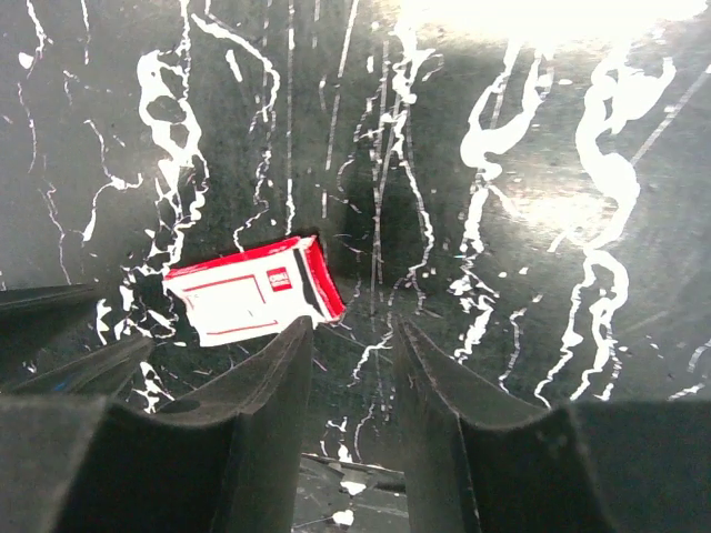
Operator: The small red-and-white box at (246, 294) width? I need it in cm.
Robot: Around 3.9 cm.
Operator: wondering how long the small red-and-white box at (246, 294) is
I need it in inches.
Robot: Around 2.8 in.
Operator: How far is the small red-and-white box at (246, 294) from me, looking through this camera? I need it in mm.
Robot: Around 191 mm.
